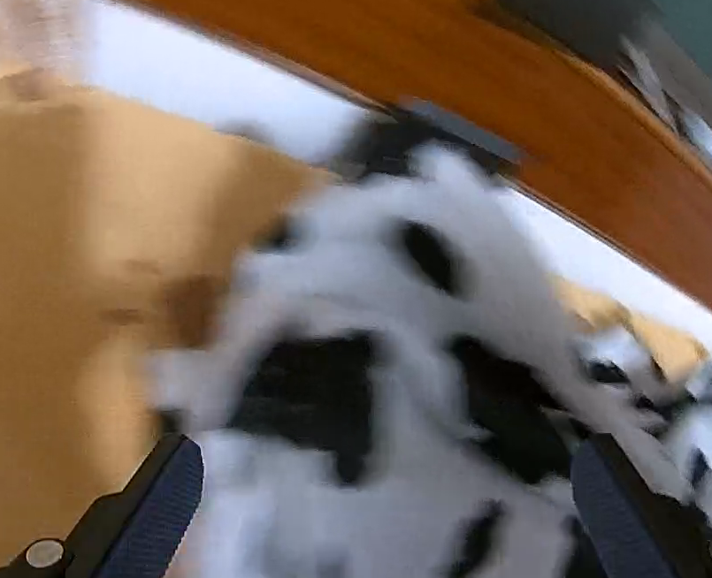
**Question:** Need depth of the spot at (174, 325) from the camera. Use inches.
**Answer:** 9.0 inches.

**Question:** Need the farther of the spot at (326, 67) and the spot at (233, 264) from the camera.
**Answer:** The spot at (326, 67).

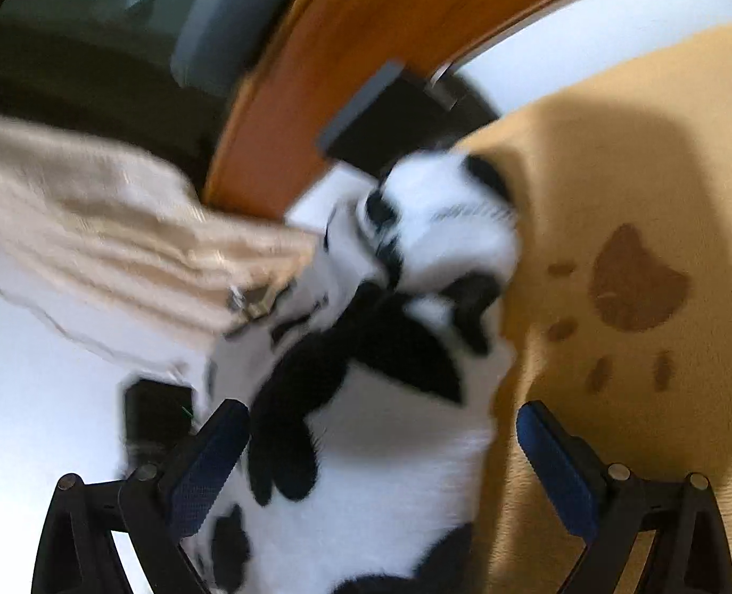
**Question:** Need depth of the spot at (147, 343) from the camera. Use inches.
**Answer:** 38.6 inches.

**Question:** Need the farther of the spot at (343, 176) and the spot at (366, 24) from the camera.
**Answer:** The spot at (343, 176).

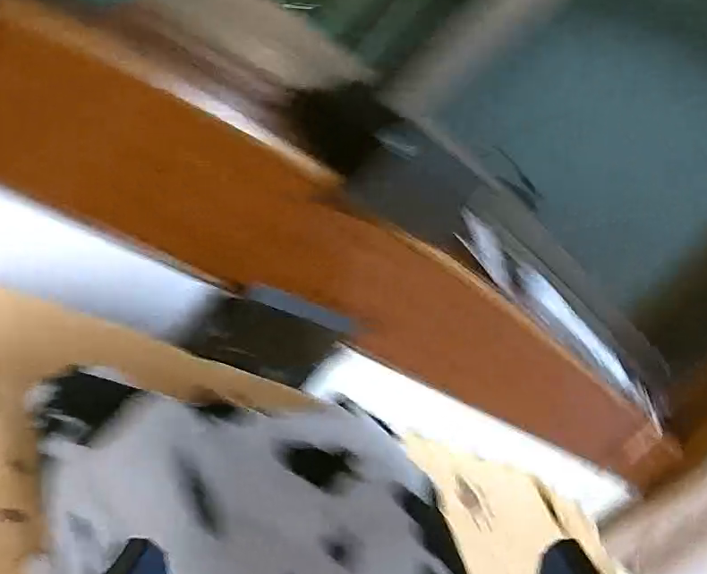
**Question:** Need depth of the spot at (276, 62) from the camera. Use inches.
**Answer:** 16.9 inches.

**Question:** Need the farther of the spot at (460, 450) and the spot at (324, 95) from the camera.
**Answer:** The spot at (460, 450).

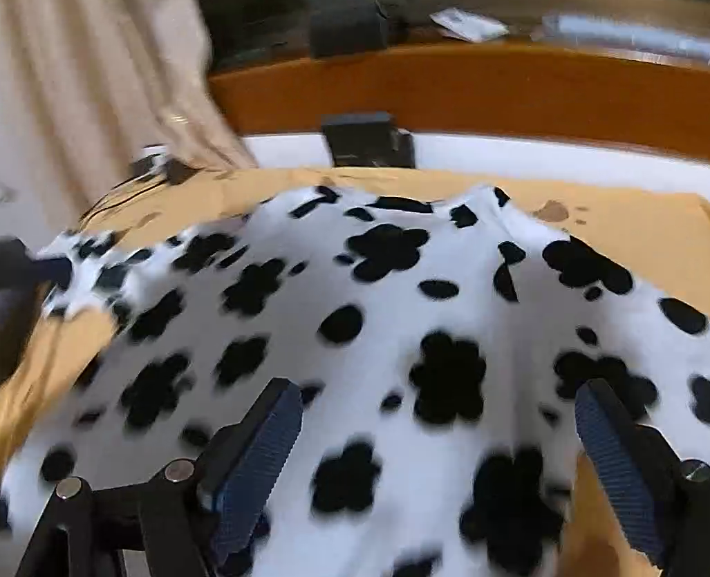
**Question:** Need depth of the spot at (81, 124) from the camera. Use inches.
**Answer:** 31.6 inches.

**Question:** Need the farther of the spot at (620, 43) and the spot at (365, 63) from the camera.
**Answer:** The spot at (365, 63).

